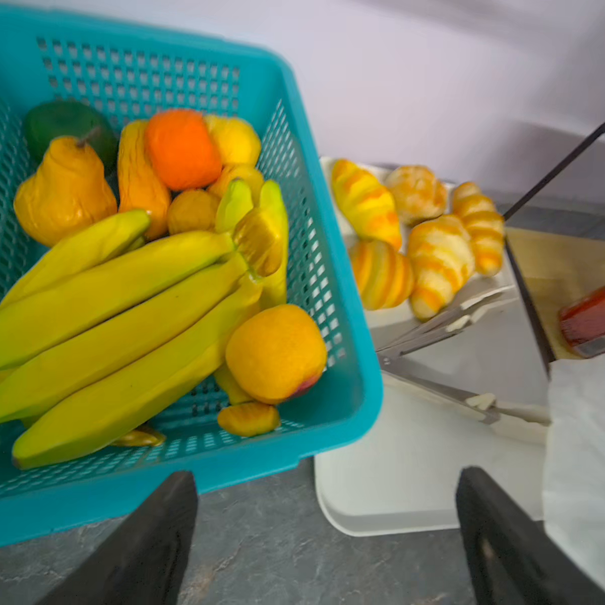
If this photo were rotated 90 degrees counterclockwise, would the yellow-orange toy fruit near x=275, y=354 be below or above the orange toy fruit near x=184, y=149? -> Above
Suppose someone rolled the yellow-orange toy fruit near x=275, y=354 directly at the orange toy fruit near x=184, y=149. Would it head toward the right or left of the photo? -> Left
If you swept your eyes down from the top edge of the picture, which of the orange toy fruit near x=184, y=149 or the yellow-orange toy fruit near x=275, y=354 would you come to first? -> The orange toy fruit
